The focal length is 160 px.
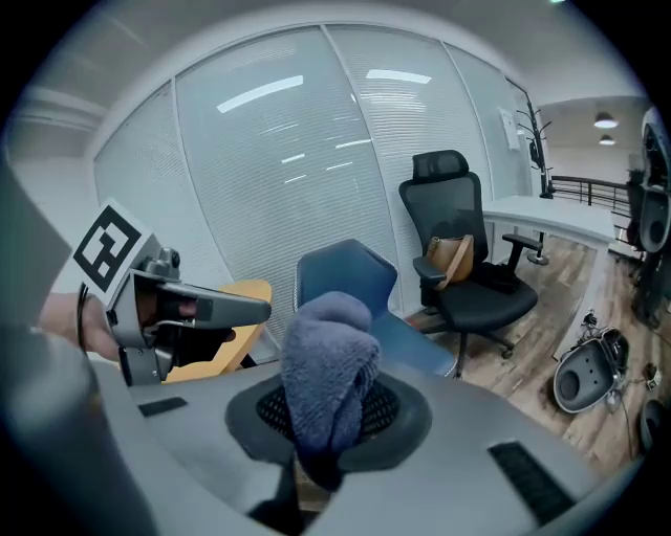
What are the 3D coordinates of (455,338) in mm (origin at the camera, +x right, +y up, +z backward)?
(794, -441, -853)

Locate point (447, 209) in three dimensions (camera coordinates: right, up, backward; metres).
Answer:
(0.623, 0.346, -0.742)

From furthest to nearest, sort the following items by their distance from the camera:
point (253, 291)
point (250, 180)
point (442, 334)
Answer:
point (442, 334)
point (250, 180)
point (253, 291)

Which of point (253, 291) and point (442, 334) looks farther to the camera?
point (442, 334)

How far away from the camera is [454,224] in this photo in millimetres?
740

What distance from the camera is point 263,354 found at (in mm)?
1137

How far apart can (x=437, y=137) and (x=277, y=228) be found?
1.186 m

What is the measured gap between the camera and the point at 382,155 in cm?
76.4

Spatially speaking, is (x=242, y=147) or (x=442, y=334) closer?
(x=242, y=147)

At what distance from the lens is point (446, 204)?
29.13 inches

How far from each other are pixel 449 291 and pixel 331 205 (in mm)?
744

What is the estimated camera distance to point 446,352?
44.4cm

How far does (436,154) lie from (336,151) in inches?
22.26

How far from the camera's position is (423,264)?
2.092 ft

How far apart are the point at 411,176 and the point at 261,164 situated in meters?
0.862

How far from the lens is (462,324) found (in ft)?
1.626

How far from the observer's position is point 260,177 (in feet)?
2.380

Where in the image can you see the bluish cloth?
(334, 356)
